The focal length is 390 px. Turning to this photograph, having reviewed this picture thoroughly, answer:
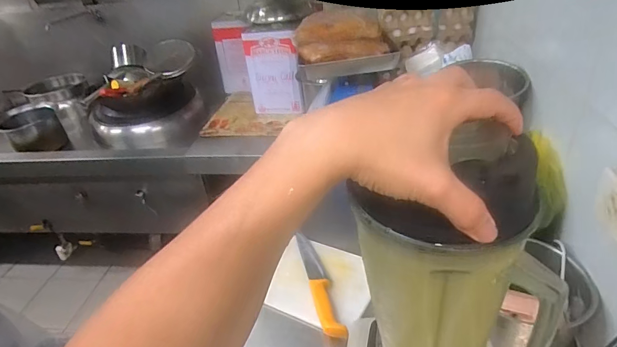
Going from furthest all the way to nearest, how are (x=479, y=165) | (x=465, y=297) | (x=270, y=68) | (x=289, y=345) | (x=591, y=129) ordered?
1. (x=270, y=68)
2. (x=289, y=345)
3. (x=591, y=129)
4. (x=465, y=297)
5. (x=479, y=165)

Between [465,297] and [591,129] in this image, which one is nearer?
[465,297]

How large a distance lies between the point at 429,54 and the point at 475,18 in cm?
23.8

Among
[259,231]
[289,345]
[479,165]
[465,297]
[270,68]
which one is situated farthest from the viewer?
[270,68]

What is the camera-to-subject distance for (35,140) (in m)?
1.86

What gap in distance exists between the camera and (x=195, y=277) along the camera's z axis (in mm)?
217

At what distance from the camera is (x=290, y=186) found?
22.3 cm

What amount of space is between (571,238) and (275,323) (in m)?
0.56

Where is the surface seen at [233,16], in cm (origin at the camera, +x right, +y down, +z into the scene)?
(-38.6, -80.6, 200.1)

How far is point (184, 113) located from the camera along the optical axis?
1.89m

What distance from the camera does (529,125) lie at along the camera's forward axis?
0.84 m

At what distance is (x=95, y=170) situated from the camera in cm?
164.6

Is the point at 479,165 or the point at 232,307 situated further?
the point at 479,165

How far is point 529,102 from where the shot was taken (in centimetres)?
84.7

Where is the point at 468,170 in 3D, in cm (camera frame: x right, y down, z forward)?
(10.5, -0.2, 25.7)

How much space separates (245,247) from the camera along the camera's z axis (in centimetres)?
22.4

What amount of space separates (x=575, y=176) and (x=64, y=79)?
8.060ft

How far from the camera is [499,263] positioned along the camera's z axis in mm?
288

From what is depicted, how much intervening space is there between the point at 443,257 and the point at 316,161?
130 mm

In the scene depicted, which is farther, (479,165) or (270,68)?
(270,68)

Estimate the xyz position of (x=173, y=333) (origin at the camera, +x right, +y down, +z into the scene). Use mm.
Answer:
(-74, 88, 213)

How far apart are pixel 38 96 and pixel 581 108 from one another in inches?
99.26

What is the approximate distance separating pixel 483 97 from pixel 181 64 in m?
1.84
